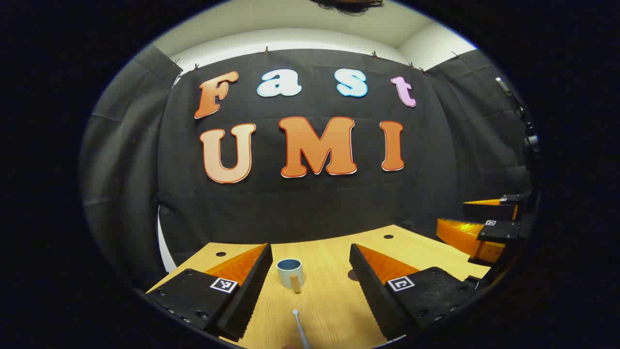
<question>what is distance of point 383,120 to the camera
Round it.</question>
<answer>approx. 0.79 m</answer>
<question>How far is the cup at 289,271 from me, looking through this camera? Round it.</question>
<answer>approx. 0.34 m</answer>
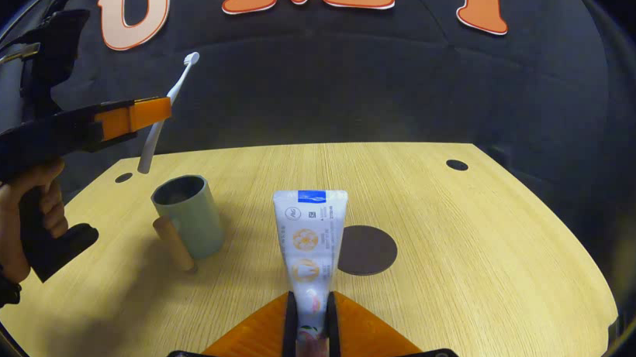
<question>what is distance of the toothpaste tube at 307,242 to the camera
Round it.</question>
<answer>approx. 0.13 m</answer>
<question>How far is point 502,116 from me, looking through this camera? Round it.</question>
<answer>approx. 0.51 m</answer>
